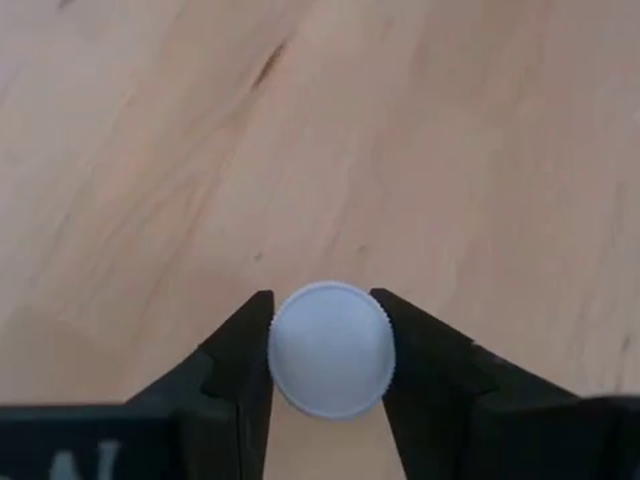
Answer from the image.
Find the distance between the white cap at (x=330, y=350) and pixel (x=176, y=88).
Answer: Going straight from the white cap at (x=330, y=350) to pixel (x=176, y=88) covers 131 millimeters.
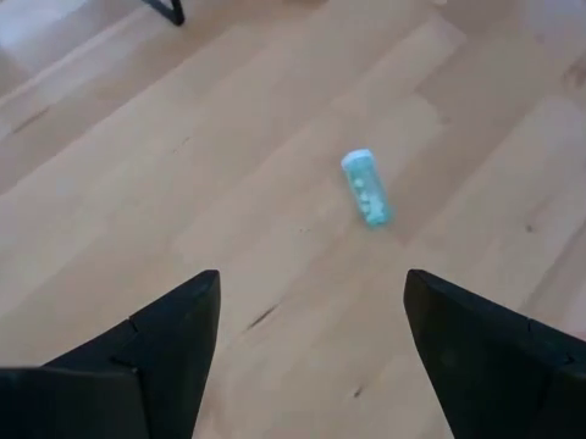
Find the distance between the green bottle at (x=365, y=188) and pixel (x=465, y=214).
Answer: Going straight from the green bottle at (x=365, y=188) to pixel (x=465, y=214) covers 88 millimeters.
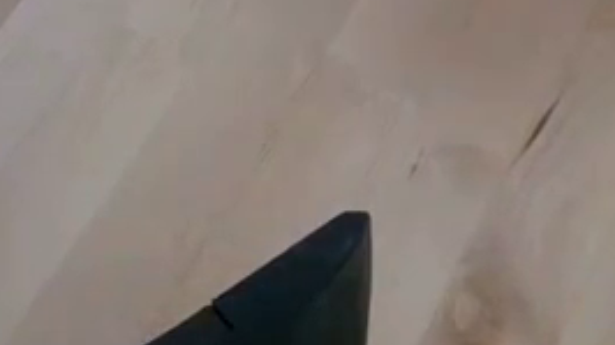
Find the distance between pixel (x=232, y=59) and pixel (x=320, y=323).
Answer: Going straight from pixel (x=232, y=59) to pixel (x=320, y=323) covers 265 millimeters.
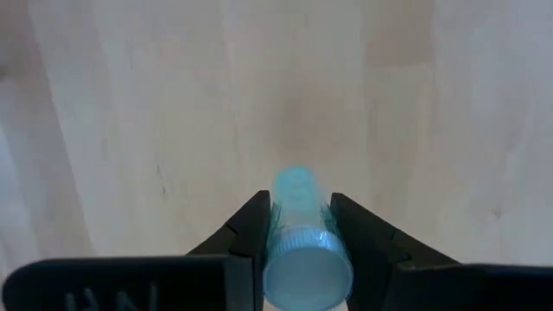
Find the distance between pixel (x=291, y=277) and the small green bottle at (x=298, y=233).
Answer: Going straight from pixel (x=291, y=277) to the small green bottle at (x=298, y=233) covers 12 millimeters.
